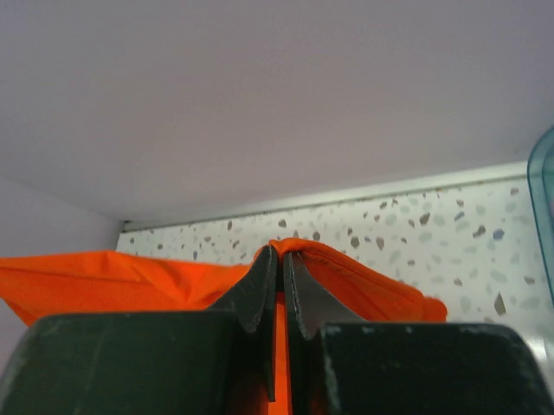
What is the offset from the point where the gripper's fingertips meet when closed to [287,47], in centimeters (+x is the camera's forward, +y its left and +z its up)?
(17.7, -0.5, 17.8)

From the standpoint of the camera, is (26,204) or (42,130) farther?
(26,204)

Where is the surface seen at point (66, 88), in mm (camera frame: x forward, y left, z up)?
(411, 266, 152)

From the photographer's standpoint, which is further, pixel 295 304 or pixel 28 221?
pixel 28 221

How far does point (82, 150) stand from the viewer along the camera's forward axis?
1.820ft

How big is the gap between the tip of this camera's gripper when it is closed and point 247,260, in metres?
0.508

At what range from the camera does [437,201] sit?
50.4cm

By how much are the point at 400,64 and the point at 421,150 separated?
166 mm

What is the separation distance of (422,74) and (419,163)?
181 millimetres

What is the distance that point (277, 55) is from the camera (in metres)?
0.337

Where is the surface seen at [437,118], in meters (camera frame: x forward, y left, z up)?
(0.403, -0.183, 0.113)

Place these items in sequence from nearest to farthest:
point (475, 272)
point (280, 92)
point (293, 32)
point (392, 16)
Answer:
1. point (392, 16)
2. point (293, 32)
3. point (280, 92)
4. point (475, 272)

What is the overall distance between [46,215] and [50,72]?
52.1 centimetres

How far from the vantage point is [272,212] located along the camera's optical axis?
0.659m

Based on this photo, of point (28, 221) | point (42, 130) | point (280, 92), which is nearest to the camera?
point (280, 92)

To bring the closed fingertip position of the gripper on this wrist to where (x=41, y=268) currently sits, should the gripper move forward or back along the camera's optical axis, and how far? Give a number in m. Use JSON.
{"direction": "forward", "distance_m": 0.127}

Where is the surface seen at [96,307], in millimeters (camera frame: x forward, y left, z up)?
(261, 145, -73)

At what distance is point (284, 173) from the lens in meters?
0.565

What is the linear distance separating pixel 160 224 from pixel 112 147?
1.044ft

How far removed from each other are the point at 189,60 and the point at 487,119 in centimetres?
34.6

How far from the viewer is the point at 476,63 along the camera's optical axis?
324mm

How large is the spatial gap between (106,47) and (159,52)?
55mm

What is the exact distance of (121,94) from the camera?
0.412 metres

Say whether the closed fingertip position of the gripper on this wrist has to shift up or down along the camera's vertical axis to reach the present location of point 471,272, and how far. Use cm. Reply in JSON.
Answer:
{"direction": "down", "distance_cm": 6.2}

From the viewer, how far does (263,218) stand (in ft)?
2.177

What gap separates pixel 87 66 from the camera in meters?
0.372
